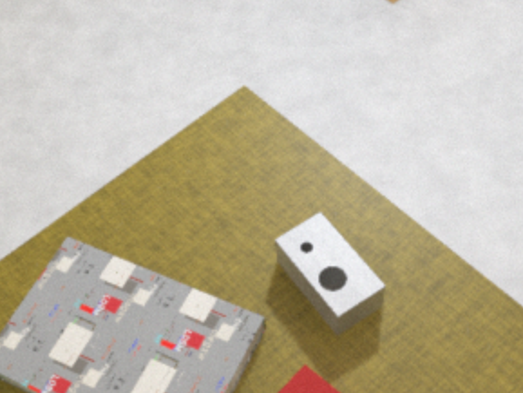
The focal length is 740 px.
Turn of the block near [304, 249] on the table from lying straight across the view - 56°
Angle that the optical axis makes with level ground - 55°
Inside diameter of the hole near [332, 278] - 1.1 inches
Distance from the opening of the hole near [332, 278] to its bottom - 1.4 inches
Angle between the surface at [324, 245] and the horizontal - 0°
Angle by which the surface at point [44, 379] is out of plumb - 90°
